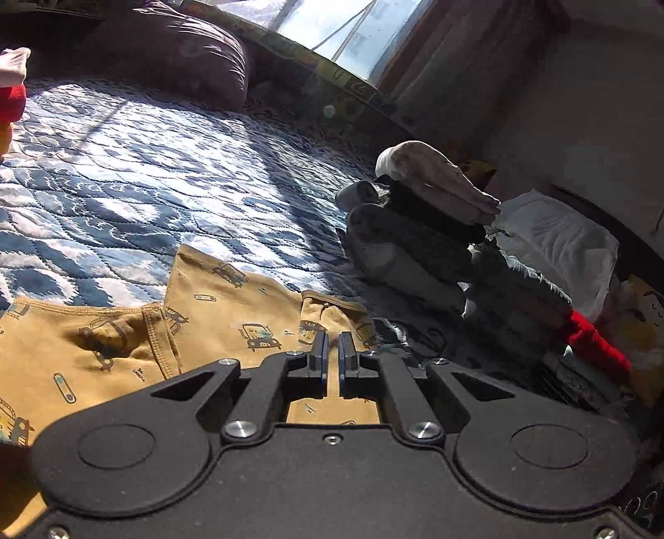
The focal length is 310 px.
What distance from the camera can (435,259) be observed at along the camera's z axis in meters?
0.48

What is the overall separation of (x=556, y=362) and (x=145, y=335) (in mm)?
623

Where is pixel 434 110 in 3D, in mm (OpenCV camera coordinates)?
(599, -930, 1608)

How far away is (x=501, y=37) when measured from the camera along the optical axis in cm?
130.7

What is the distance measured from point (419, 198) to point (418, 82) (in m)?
1.43

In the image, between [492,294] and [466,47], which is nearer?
[492,294]

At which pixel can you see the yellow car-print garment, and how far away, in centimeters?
(232, 332), 22.9 centimeters

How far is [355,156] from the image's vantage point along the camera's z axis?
1570 mm

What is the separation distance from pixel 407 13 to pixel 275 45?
0.83 metres

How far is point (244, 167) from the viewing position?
57.1 centimetres

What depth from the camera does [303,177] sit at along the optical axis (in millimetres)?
739

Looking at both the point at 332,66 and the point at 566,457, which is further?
the point at 332,66

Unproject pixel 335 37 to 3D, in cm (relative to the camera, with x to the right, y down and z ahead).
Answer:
(1.0, -121.3, 130.4)

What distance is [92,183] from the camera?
267 millimetres

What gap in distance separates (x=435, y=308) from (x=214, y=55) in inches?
42.54

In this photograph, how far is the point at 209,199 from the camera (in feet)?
1.25

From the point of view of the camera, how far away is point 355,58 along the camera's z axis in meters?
1.46

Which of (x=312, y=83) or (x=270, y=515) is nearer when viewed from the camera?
(x=270, y=515)

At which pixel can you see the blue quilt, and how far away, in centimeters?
[136,174], 33.5 centimeters
